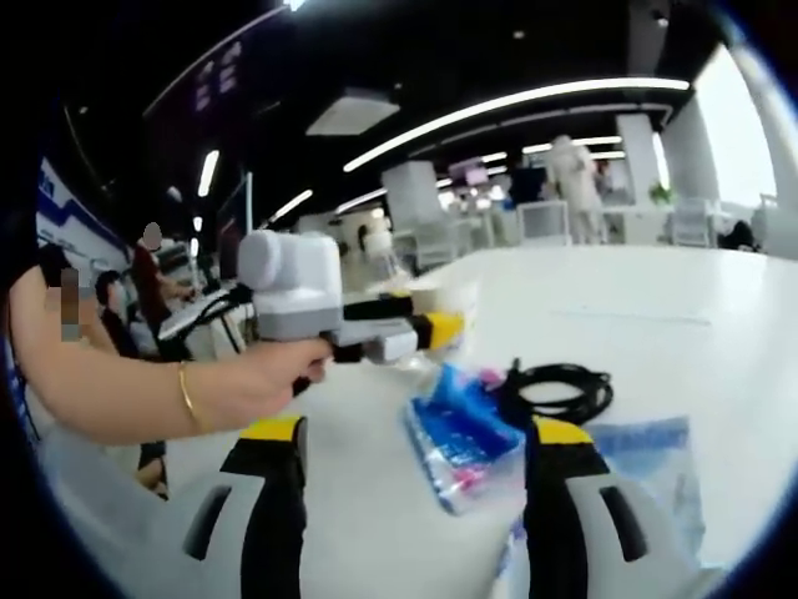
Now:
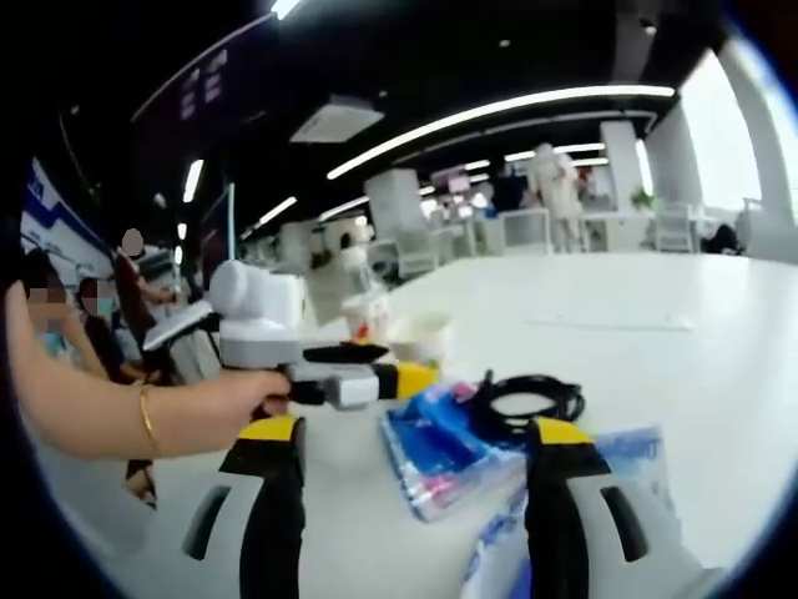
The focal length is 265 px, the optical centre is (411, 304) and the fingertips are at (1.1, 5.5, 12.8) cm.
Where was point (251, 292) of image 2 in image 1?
[285, 260]
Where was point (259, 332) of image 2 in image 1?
[296, 302]
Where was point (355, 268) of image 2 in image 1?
[380, 254]
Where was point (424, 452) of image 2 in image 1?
[452, 441]
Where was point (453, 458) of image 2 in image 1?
[483, 447]
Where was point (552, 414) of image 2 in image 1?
[580, 405]
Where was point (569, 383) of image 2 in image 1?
[597, 372]
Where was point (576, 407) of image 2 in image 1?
[605, 397]
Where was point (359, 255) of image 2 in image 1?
[384, 239]
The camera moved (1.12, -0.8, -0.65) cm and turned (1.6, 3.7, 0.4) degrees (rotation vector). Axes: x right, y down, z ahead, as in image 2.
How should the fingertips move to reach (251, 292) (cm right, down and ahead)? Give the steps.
In image 1: (285, 260)
Lens distortion: too large to triangulate
Depth ~ 15.2 cm
Right of the camera ~ -10.6 cm
Down from the camera ~ -0.8 cm
Offset = (right, down, depth) - fingertips = (-10.6, -0.8, 15.2) - (1.1, 5.5, 12.8) = (-11.7, -6.3, 2.4) cm
Is that point where the fingertips would close? no
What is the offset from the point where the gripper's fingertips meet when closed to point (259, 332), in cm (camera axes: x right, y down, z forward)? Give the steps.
In image 1: (296, 302)
Lens distortion: too large to triangulate
Depth ~ 15.8 cm
Right of the camera ~ -10.3 cm
Down from the camera ~ 1.9 cm
Offset = (right, down, depth) - fingertips = (-10.3, 1.9, 15.8) - (1.1, 5.5, 12.8) = (-11.4, -3.6, 3.0) cm
Is that point where the fingertips would close? no
